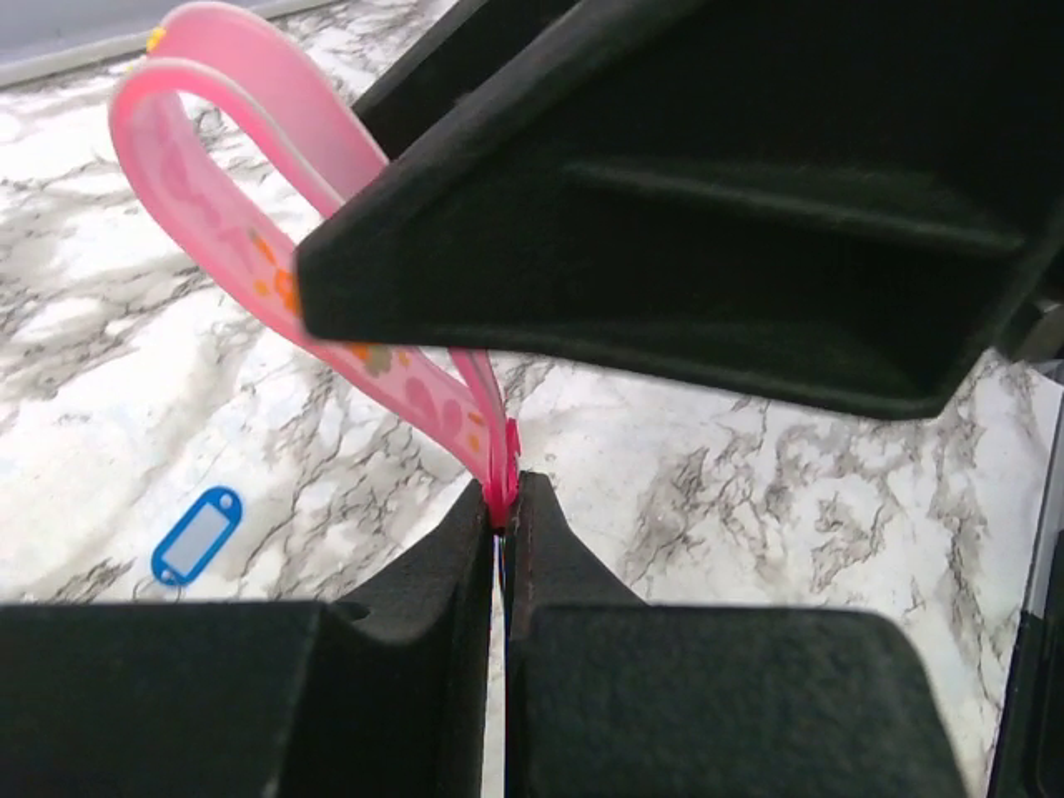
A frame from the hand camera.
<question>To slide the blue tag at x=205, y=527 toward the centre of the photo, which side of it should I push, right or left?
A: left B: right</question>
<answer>A</answer>
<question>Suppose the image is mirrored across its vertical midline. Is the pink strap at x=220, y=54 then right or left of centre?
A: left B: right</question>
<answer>B</answer>
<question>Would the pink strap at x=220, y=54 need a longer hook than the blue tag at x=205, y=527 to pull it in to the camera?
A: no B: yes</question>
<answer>A</answer>
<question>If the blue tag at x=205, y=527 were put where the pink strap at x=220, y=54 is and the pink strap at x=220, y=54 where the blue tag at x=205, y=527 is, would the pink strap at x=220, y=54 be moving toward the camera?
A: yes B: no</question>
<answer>B</answer>
